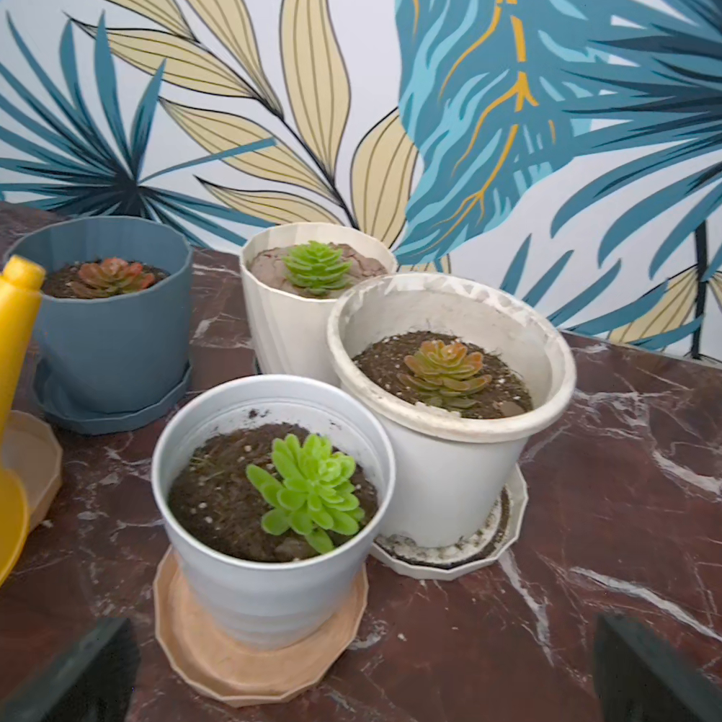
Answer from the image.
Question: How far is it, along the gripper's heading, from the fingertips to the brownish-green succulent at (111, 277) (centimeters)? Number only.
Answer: 31.8

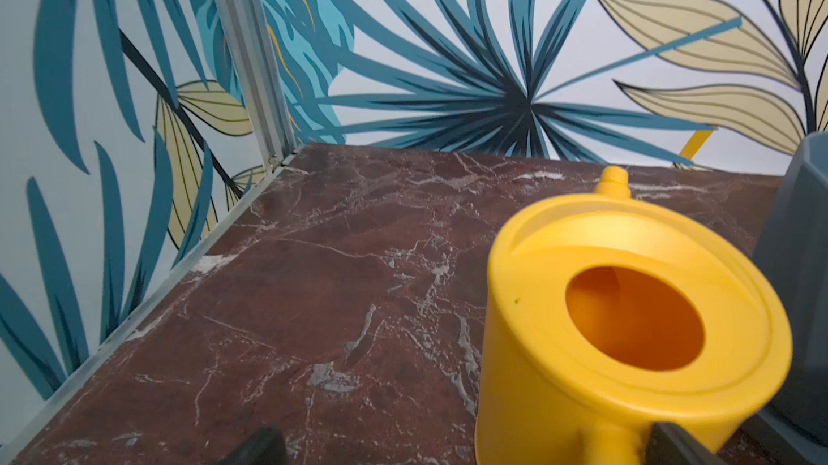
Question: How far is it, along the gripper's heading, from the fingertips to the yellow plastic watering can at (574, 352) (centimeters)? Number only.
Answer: 1.3

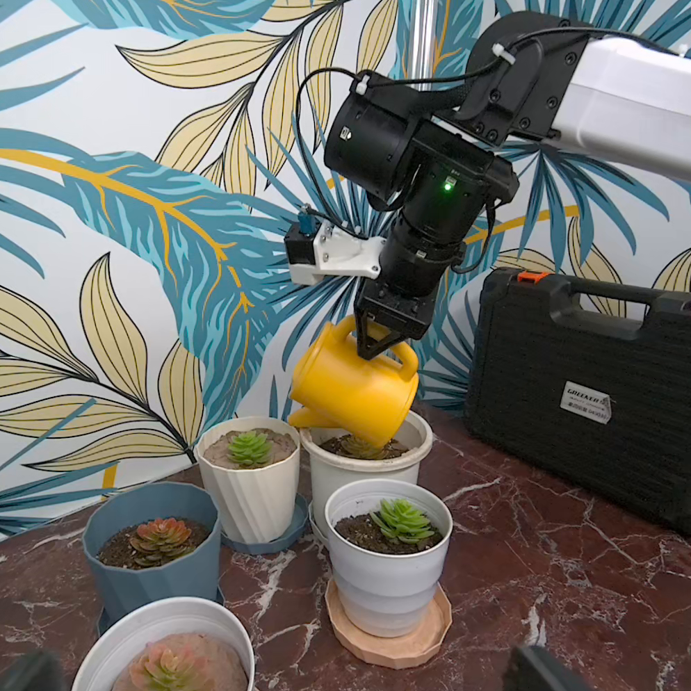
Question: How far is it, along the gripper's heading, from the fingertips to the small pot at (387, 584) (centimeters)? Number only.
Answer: 26.3

